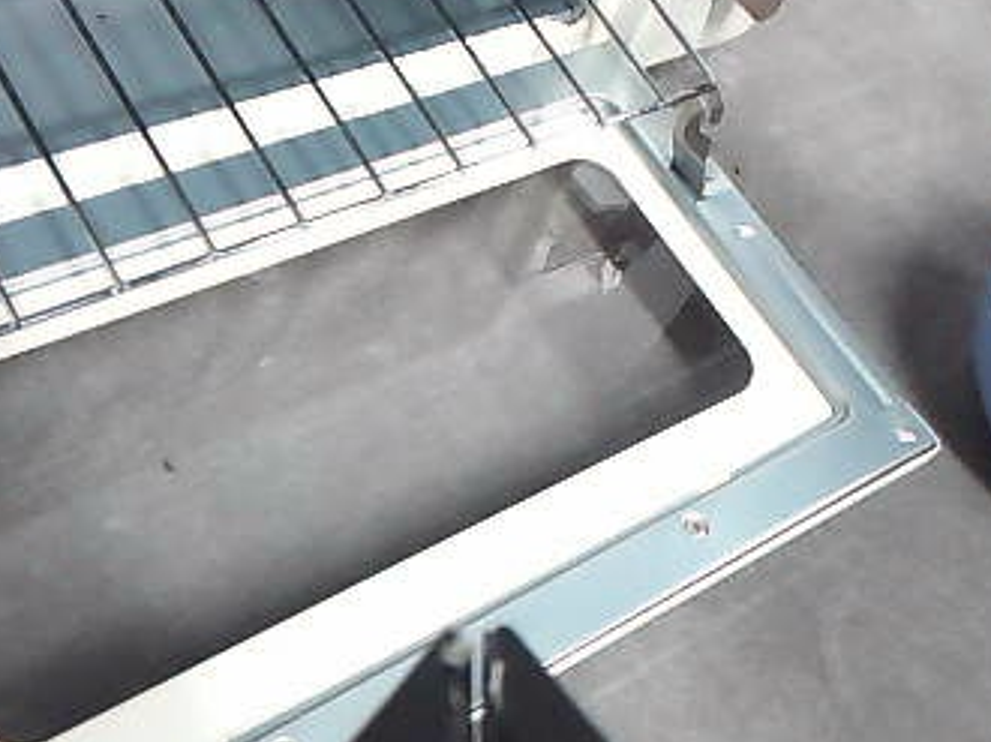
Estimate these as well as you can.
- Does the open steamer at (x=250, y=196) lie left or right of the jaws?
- The lateral correction needed for the open steamer at (x=250, y=196) is to the left.
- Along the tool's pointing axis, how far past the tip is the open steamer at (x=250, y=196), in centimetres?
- Counting only the direction the gripper points, the open steamer at (x=250, y=196) is ahead of the jaw tips by 24.8 centimetres.
